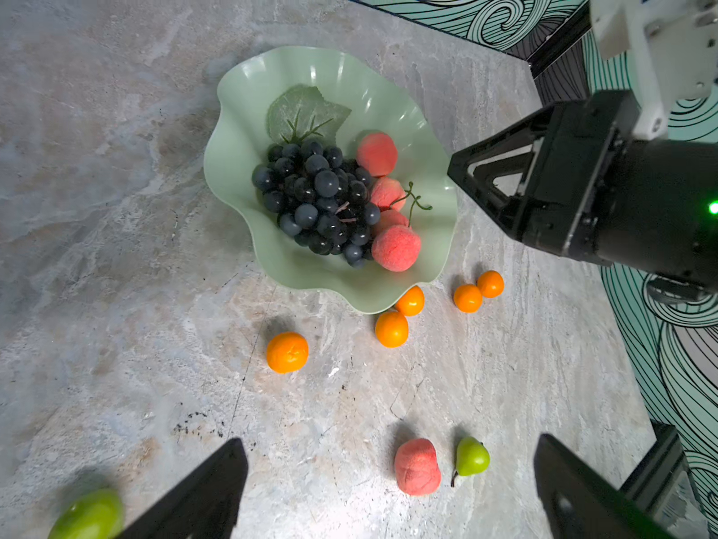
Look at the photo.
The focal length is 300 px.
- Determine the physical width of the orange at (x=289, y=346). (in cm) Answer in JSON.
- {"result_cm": 3.1}
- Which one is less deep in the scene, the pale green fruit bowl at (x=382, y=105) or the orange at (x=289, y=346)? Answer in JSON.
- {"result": "orange"}
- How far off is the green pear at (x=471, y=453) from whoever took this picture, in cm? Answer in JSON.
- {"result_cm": 30.3}
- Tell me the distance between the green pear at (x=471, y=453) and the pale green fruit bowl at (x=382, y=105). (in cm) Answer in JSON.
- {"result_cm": 34.4}
